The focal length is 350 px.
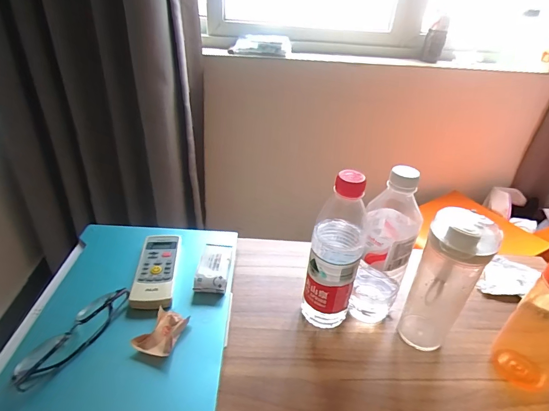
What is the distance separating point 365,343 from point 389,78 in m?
1.17

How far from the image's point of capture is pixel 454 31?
1.26 metres

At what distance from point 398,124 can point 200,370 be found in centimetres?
131.8

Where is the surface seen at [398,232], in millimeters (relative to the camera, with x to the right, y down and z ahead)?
(165, 36, 470)

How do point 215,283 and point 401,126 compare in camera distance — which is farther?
point 401,126

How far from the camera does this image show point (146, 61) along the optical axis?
1.00m

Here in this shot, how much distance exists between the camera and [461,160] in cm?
148.9

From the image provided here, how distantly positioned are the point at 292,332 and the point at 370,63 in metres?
1.16

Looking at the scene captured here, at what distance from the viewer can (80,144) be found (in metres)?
1.20

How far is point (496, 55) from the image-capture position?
1.30m

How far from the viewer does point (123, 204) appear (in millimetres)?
1349

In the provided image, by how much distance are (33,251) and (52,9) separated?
2.859ft

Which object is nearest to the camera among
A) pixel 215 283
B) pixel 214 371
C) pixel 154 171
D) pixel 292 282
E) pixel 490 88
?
pixel 214 371

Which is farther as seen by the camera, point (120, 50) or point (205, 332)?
point (120, 50)

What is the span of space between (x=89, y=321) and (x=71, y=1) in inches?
39.84

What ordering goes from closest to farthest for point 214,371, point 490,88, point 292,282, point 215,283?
point 214,371, point 215,283, point 292,282, point 490,88

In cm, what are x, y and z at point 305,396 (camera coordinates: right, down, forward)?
(3.5, 22.2, 40.6)

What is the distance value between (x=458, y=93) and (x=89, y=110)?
1372 millimetres

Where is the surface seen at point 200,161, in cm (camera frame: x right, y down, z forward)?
(-26.8, -15.7, 126.8)

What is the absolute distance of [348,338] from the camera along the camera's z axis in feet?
1.57

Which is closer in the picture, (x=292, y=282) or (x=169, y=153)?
(x=292, y=282)

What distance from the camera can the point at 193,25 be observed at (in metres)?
1.05

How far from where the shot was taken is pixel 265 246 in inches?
24.67
